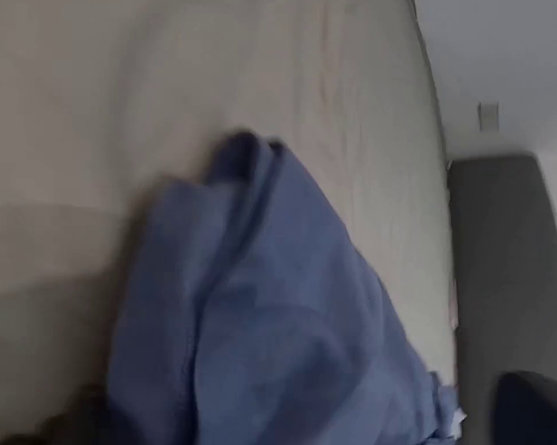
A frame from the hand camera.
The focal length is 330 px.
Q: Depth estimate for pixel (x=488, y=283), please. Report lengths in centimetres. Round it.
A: Roughly 109 centimeters
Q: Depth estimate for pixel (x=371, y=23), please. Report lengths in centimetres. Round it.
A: Roughly 43 centimeters
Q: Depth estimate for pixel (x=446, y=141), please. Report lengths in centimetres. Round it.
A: Roughly 151 centimeters
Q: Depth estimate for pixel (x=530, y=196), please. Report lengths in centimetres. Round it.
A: Roughly 120 centimeters
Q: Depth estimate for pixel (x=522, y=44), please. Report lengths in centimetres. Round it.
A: Roughly 94 centimeters
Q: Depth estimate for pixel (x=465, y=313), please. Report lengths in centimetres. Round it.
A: Roughly 107 centimeters
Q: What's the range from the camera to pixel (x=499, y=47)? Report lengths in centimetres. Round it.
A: Roughly 101 centimeters
